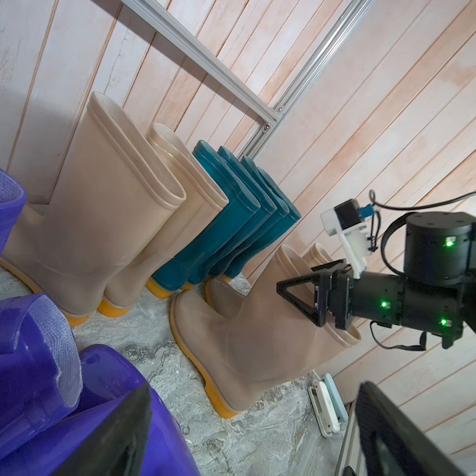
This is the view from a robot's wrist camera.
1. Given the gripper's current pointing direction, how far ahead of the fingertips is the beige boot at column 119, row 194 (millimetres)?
Around 219 mm forward.
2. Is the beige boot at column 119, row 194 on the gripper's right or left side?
The beige boot at column 119, row 194? left.
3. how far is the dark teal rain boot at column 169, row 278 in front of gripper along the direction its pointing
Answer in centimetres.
36.0 cm ahead.
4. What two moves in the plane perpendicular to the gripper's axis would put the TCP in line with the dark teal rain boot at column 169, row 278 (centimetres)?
The in-plane displacement from the gripper axis to the dark teal rain boot at column 169, row 278 amounts to 16.0 cm left and 19.6 cm down.
